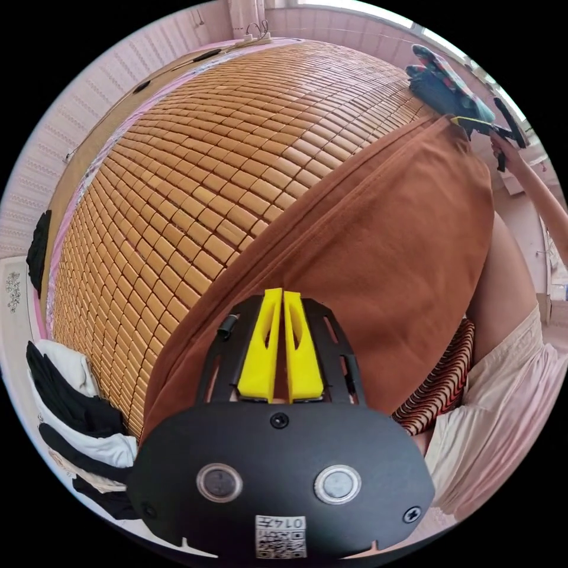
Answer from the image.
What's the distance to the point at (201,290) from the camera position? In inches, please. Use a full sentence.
In camera coordinates, the point at (201,290) has a depth of 7.3 inches.

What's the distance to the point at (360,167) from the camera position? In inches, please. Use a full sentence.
In camera coordinates, the point at (360,167) has a depth of 6.6 inches.

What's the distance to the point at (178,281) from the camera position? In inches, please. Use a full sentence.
In camera coordinates, the point at (178,281) has a depth of 7.4 inches.

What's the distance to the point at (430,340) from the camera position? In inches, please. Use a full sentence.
In camera coordinates, the point at (430,340) has a depth of 6.1 inches.

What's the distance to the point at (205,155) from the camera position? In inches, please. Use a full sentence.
In camera coordinates, the point at (205,155) has a depth of 7.7 inches.

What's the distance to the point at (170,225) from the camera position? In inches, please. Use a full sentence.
In camera coordinates, the point at (170,225) has a depth of 7.6 inches.

